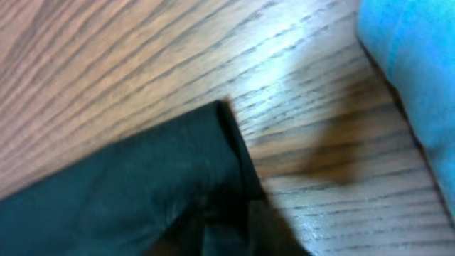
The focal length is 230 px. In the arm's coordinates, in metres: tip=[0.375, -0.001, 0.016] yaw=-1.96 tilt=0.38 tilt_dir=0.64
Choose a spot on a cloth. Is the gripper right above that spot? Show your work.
Cloth: pixel (407, 28)
Where the gripper would land: (238, 189)
Gap right in the picture ≈ 0.056 m
Gap up in the picture ≈ 0.069 m
Picture right, in the arm's axes = (cos(yaw), sin(yaw)) = (cos(-1.96), sin(-1.96)) = (-0.379, -0.925)
Picture up, in the arm's axes = (-sin(yaw), cos(yaw)) = (0.925, -0.379)
Move = gap right × picture right + gap up × picture up = 0.056 × (-0.379, -0.925) + 0.069 × (0.925, -0.379) = (0.043, -0.078) m
Target = tip + move = (0.375, -0.001) + (0.043, -0.078) = (0.418, -0.079) m
Distance to move = √(0.043² + (-0.078)²) = 0.089 m
Lined up (within 0.02 m)? 0.089 ≥ 0.02, so no
